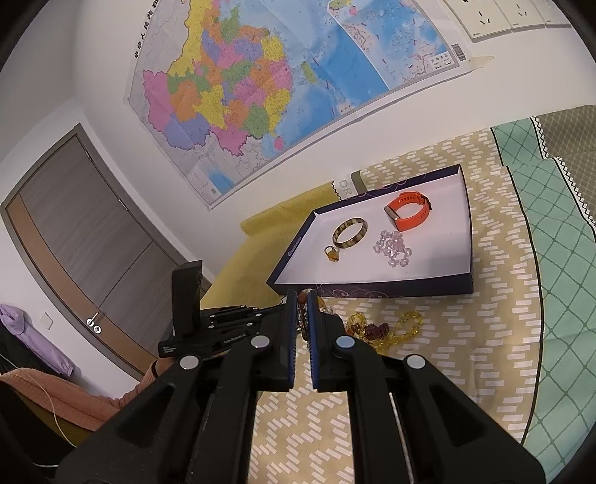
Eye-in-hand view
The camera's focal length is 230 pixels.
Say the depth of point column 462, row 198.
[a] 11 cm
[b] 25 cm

[b]

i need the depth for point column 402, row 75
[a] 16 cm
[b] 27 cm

[b]

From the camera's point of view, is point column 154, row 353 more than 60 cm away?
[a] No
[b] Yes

[b]

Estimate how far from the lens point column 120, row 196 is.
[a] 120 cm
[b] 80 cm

[a]

